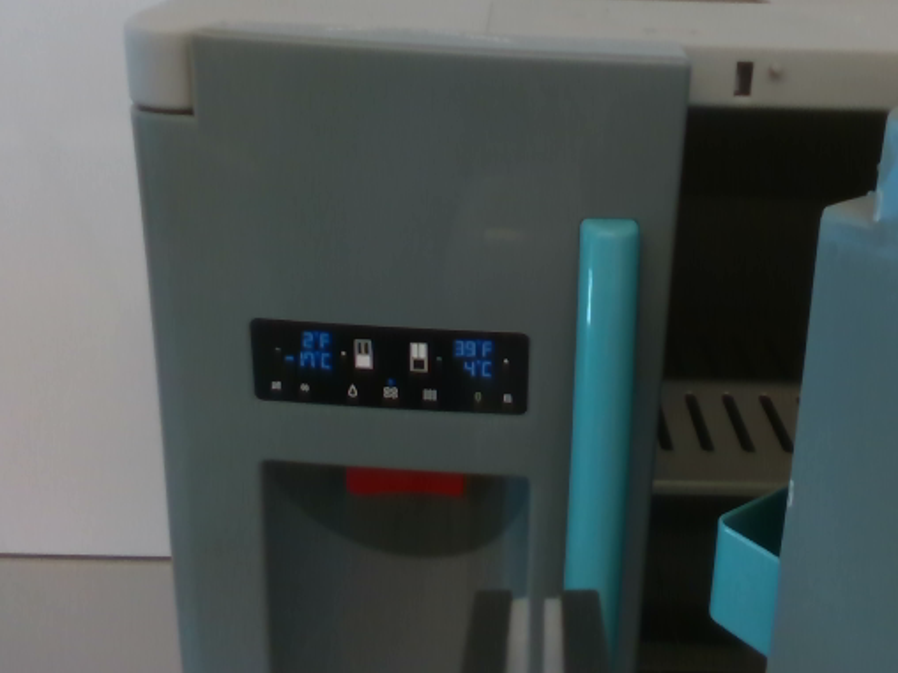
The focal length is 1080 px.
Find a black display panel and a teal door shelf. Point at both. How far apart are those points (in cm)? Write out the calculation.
Black display panel: at (389, 366), depth ≈ 33.4 cm
Teal door shelf: at (752, 576), depth ≈ 32.1 cm
Gap in the image plane ≈ 12.5 cm
Depth gap = 33.4 - 32.1 = 1.3 cm
Straight-line distance = sqrt(gap in the image plane^2 + depth gap^2) = sqrt(12.5^2 + 1.3^2) = 12.6 cm
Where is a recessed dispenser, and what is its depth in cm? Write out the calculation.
Location: (395, 550)
Edges: (266, 567), (525, 567)
Size in the image = 525 - 266 = 259 px
Physical size ≈ 8.8 cm
Distance from the camera = focal length * physical size / size in the image = 1080 * 8.8 / 259 = 36.7 cm
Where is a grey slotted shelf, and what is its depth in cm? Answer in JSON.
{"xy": [725, 435], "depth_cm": 45.9}
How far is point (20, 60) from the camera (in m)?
0.531
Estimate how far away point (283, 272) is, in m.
0.322
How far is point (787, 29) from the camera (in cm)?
38.4
